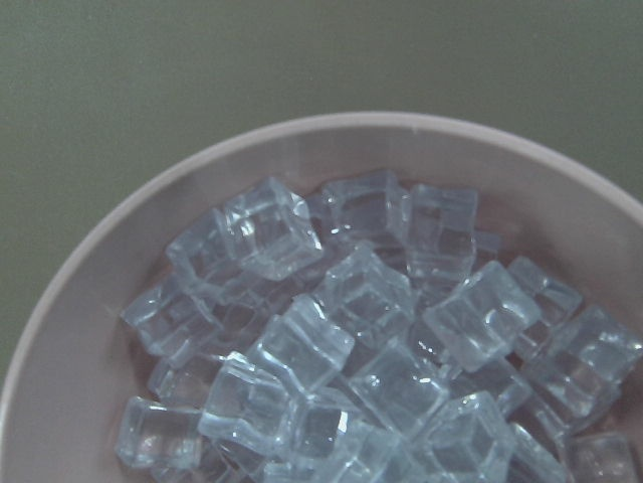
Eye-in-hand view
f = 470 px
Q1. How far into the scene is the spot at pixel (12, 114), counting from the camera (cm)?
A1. approximately 22.6cm

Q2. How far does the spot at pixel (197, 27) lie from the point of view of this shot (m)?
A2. approximately 0.215m

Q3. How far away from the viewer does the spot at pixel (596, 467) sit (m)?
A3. approximately 0.149m

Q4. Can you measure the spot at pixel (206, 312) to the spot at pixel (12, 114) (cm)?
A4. approximately 16.1cm

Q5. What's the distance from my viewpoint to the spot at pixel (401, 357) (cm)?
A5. approximately 14.6cm

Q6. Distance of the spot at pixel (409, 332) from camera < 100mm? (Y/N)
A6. N

